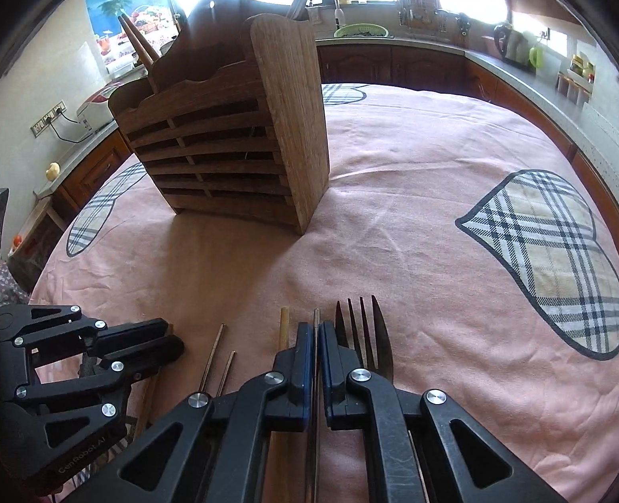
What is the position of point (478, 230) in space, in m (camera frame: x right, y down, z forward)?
(0.113, -0.015, 0.136)

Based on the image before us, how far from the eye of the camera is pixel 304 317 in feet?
0.402

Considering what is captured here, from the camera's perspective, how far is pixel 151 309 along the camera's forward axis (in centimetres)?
14.1

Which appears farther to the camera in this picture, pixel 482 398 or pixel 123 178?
pixel 123 178

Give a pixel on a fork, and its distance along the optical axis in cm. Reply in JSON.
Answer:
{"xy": [367, 331], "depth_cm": 11.2}

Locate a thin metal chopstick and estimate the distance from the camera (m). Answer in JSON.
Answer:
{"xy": [315, 317], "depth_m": 0.121}

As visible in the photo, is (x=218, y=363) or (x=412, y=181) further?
(x=412, y=181)

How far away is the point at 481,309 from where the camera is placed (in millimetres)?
106

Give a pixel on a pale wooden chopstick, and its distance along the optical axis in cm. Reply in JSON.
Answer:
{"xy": [284, 327], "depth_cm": 12.0}

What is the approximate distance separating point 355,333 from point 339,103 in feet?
0.999

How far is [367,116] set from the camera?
0.254 m

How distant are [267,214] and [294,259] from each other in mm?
36

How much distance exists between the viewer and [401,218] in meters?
0.152

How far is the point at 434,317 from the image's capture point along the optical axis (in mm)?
110

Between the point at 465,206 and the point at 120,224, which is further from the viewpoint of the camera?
the point at 120,224

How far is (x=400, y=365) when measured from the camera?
3.91 inches

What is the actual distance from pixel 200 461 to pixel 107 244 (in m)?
0.255

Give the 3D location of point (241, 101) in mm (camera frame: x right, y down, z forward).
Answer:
(-31, -69, 94)

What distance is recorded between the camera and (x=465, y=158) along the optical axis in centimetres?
18.3

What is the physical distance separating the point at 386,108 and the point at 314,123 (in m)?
0.198
